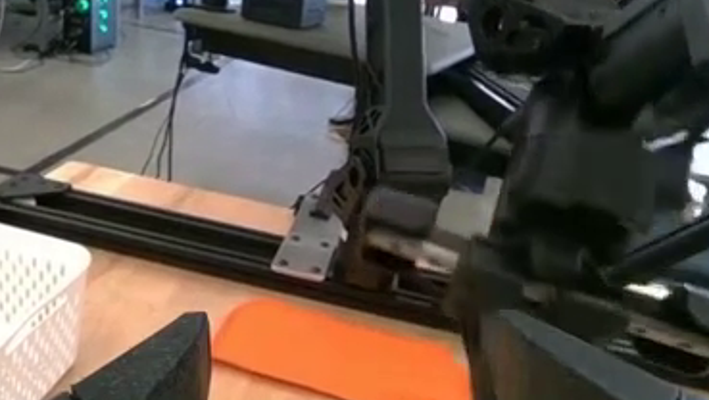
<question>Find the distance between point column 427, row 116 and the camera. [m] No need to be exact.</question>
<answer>0.52</answer>
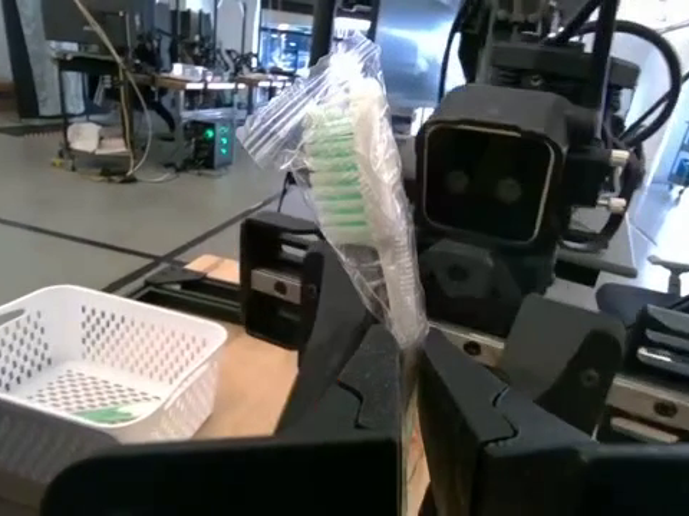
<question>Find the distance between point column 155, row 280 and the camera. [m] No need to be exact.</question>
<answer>0.64</answer>
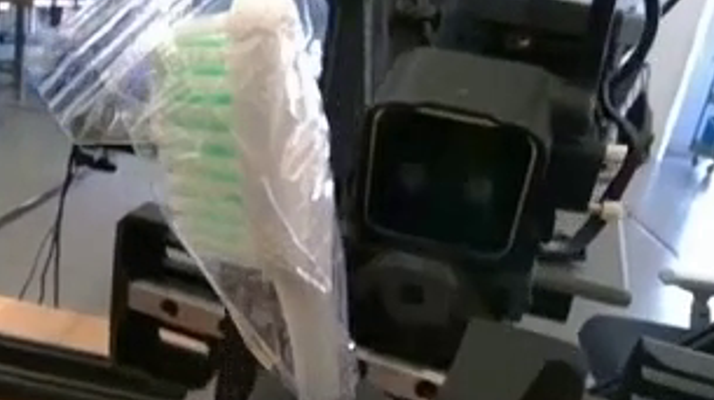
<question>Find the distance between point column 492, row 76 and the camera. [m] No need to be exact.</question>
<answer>0.22</answer>
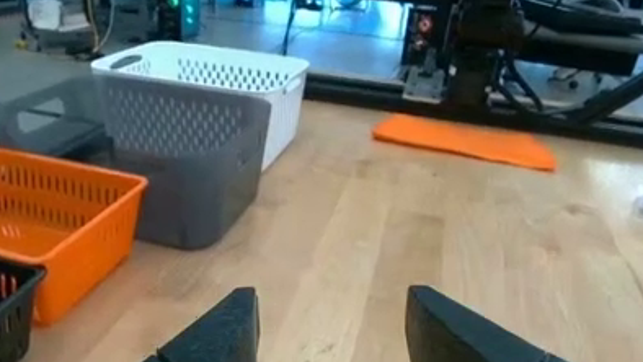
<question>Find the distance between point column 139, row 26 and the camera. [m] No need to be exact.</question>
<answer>4.78</answer>
